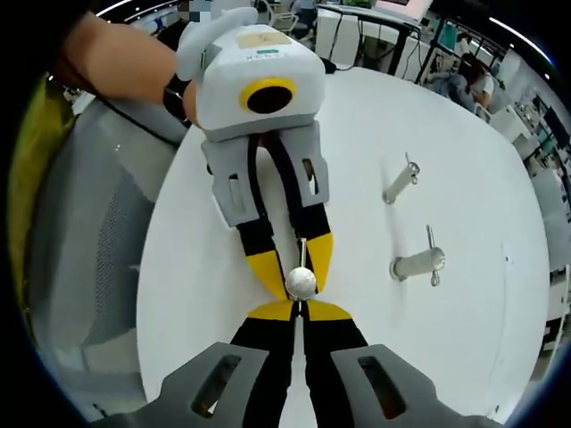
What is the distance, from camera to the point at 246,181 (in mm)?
120

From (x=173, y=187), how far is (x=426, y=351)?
14.82 inches

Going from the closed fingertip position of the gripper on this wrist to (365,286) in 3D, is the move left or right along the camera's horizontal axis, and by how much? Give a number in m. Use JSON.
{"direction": "right", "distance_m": 0.067}

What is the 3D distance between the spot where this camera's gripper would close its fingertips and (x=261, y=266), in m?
0.04

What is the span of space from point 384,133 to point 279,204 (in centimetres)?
20.3

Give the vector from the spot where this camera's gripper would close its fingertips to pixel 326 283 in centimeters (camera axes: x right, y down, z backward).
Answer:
(2.6, 0.2, -4.6)

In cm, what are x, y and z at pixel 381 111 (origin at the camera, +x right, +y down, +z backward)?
(15.7, -19.3, -27.7)

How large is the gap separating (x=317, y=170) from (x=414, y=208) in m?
0.15

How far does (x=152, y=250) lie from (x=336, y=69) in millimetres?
497

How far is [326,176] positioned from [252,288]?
120mm

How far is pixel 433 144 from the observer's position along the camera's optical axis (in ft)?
0.83

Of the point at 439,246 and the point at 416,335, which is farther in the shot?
the point at 439,246

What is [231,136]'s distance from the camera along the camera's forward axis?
108 millimetres

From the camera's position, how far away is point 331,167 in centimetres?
22.2

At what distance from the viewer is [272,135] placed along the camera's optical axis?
123 millimetres

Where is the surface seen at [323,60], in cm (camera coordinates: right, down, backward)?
(6.5, -35.4, -31.2)

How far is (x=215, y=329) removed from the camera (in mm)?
150

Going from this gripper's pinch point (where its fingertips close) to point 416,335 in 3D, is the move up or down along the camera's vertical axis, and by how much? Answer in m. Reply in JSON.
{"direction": "down", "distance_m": 0.069}

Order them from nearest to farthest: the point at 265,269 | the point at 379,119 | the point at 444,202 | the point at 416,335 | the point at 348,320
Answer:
the point at 348,320
the point at 265,269
the point at 416,335
the point at 444,202
the point at 379,119

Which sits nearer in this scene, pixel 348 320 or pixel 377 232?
pixel 348 320

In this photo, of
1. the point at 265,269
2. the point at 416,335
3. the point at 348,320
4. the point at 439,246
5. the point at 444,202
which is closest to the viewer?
the point at 348,320

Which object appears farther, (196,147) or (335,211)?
(196,147)

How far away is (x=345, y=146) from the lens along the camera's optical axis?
23.7 cm

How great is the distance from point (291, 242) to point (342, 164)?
117mm

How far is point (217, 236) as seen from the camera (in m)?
0.19

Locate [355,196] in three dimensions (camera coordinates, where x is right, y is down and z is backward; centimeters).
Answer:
(7.0, -2.4, -20.8)

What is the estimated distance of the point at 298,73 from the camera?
0.215 ft
